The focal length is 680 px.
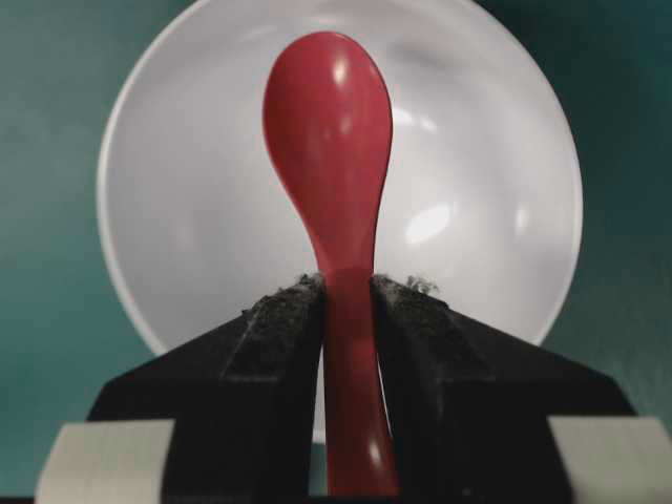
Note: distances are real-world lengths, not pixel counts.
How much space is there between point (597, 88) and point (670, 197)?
0.160ft

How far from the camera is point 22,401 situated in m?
0.344

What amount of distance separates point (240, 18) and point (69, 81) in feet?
0.348

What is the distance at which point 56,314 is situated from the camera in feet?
1.063

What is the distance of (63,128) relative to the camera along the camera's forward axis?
29.4 centimetres

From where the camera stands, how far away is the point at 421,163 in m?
0.252

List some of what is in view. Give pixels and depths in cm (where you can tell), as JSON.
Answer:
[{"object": "spoon", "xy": [331, 127]}, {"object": "bowl", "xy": [188, 210], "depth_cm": 24.7}]

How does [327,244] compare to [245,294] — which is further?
[245,294]

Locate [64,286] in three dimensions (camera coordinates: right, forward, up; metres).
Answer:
(-0.125, 0.318, -0.011)

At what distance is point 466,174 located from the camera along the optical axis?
24.6 centimetres

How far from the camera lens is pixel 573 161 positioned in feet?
0.655

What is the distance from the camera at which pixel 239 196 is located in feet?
0.854

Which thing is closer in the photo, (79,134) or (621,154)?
(621,154)

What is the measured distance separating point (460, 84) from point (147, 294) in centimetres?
12.8

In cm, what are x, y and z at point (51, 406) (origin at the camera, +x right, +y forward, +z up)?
(-14.0, 34.1, -7.2)

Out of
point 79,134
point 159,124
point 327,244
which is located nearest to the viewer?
point 327,244

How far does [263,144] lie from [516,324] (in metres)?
0.115

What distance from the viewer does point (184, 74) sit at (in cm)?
22.4
